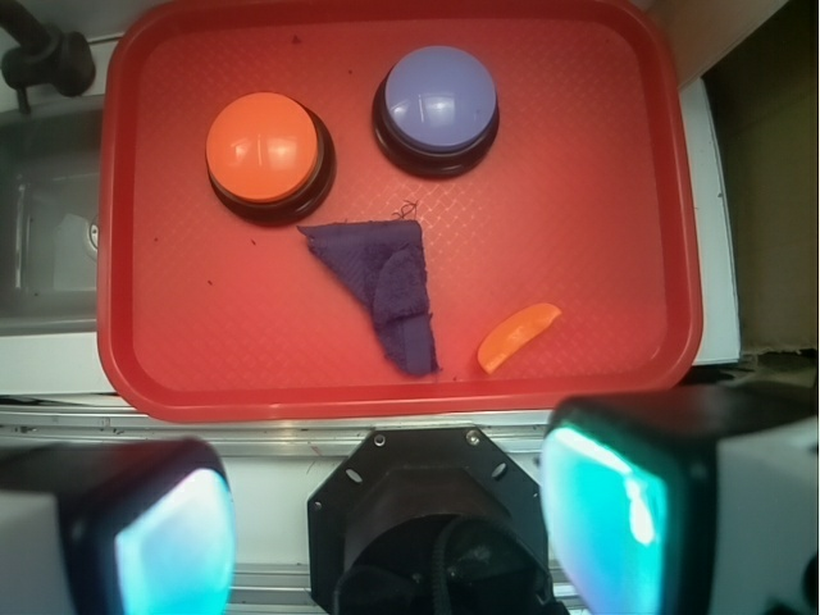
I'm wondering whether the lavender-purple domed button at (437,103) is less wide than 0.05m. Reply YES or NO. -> NO.
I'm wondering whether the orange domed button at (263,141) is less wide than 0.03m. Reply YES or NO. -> NO.
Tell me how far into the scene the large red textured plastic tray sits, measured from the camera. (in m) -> 0.278
